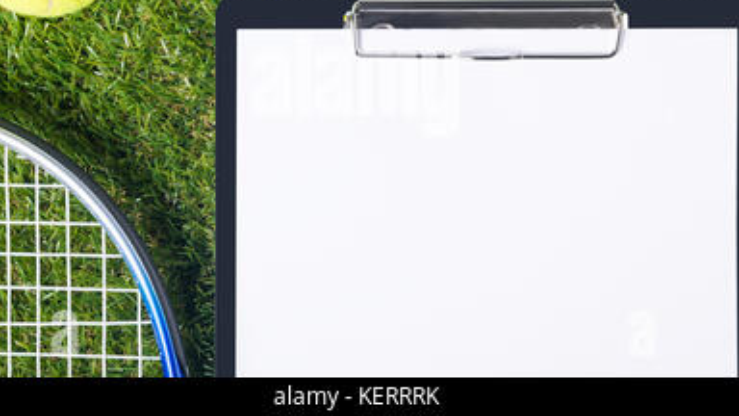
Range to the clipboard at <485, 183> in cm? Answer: 58.8
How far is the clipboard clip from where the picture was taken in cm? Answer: 58.5
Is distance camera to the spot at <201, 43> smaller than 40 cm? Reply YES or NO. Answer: NO
